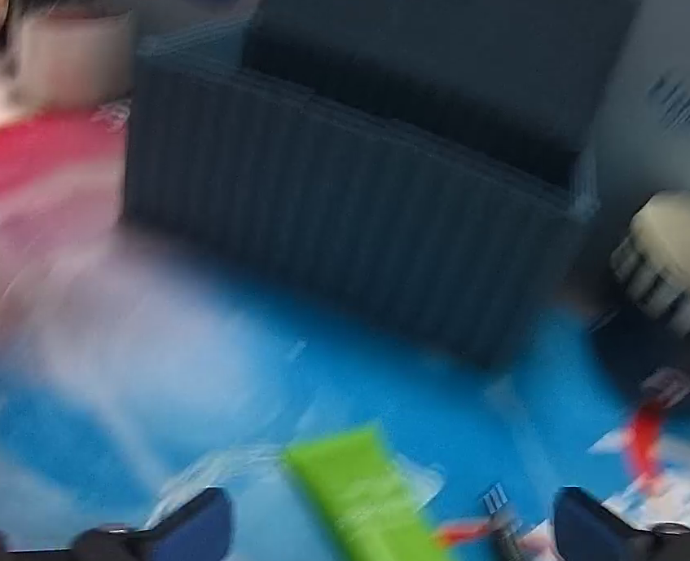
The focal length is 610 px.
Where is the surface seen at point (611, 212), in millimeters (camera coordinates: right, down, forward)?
(166, -46, 357)

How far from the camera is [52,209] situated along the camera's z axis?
0.952ft

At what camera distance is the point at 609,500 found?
231 mm

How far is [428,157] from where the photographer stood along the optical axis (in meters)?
0.245

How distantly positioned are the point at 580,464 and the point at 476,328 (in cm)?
7.9

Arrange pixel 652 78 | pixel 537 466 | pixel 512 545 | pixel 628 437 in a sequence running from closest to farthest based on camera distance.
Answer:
1. pixel 512 545
2. pixel 537 466
3. pixel 628 437
4. pixel 652 78

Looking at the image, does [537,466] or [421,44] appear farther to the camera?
[421,44]

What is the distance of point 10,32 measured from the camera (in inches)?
16.06

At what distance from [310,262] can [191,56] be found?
0.398 feet

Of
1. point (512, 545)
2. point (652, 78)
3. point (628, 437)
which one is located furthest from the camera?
point (652, 78)

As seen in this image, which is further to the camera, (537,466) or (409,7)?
(409,7)

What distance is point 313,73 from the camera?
35.3 cm

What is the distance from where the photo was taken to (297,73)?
35.5 cm

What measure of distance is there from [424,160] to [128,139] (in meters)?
0.142

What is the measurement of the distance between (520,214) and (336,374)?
0.101m

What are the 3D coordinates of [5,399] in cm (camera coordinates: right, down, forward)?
(-12.4, 3.9, 19.4)

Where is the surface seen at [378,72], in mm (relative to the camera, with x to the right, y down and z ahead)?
(18, -121, 340)

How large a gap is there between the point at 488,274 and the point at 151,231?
0.544 feet

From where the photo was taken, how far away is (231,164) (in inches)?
10.84

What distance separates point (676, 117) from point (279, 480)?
0.978 ft

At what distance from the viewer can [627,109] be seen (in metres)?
0.326

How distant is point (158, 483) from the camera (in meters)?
0.187

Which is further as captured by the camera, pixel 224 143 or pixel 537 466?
pixel 224 143
